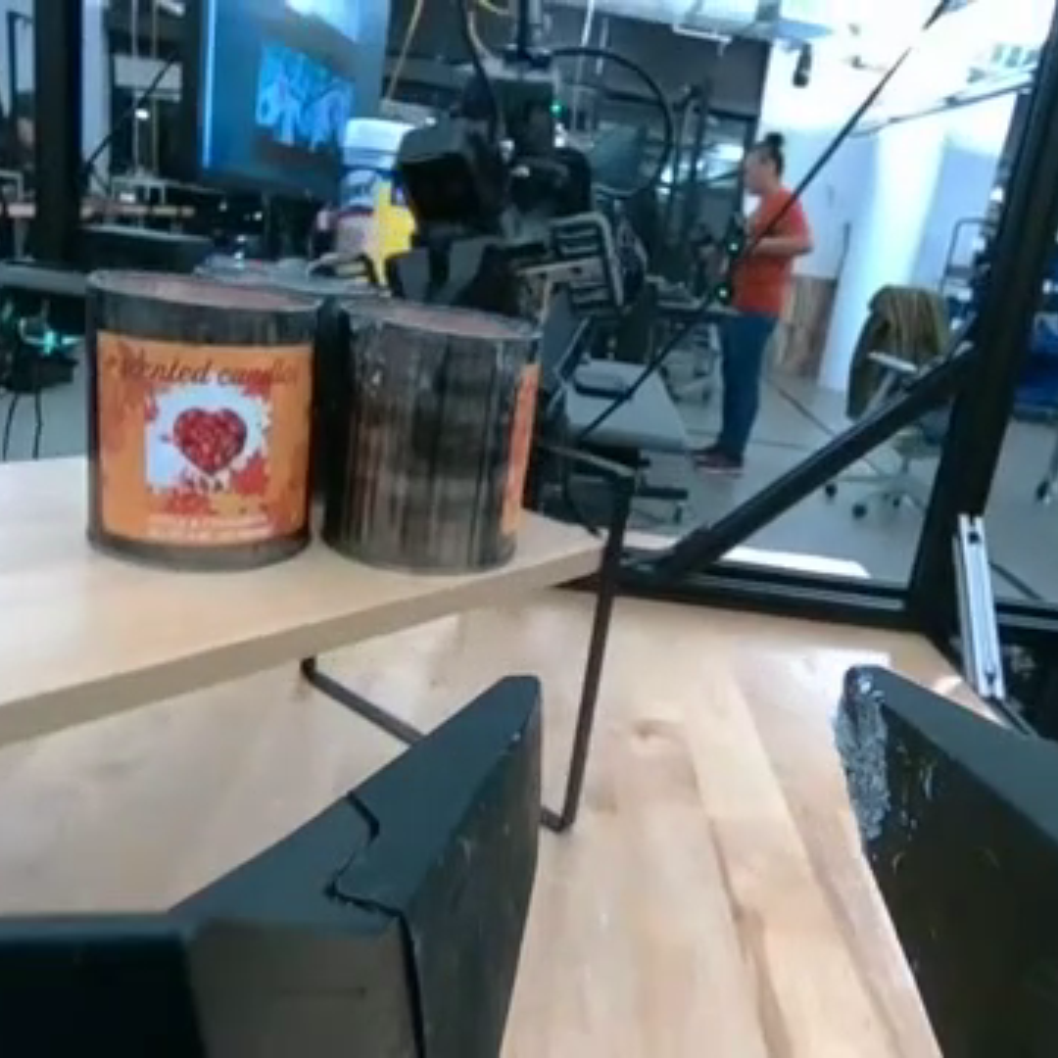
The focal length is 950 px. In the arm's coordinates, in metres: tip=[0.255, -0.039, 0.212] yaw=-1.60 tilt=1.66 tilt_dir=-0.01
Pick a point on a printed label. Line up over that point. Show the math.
Printed label: pixel (201, 409)
Spot straight below the gripper: below the picture
Offset right in the picture ~ -0.137 m
Offset up in the picture ~ 0.199 m
Picture right, in the arm's axes = (cos(yaw), sin(yaw)) = (cos(-1.60), sin(-1.60)) = (-0.029, -1.000)
Picture up, in the arm's axes = (-sin(yaw), cos(yaw)) = (1.000, -0.029)
Move = offset right * picture right + offset up * picture up = -0.137 * (-0.029, -1.000) + 0.199 * (1.000, -0.029) = (0.203, 0.131) m
Goal = tip + move = (0.255, -0.039) + (0.203, 0.131) = (0.458, 0.092) m
Length of the move = sqrt(0.203**2 + 0.131**2) = 0.242 m
Lined up before the move (within 0.02 m)? 0.242 >= 0.02, so no
